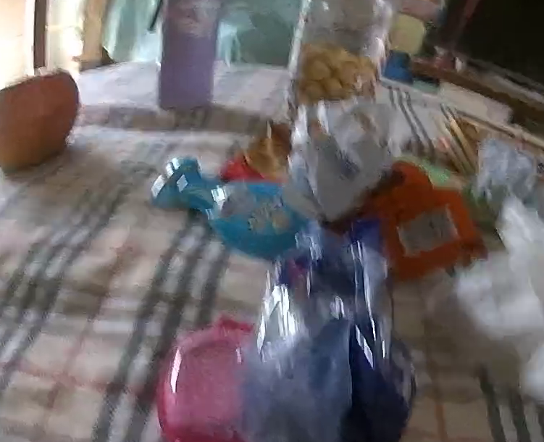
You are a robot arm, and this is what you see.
The pink toy at (195, 398) has a depth from the camera of 11.1 cm.
The teal packet at (254, 218) is at a depth of 21.2 cm.
The range from the camera to the orange packet at (425, 222) is 19.0 cm.
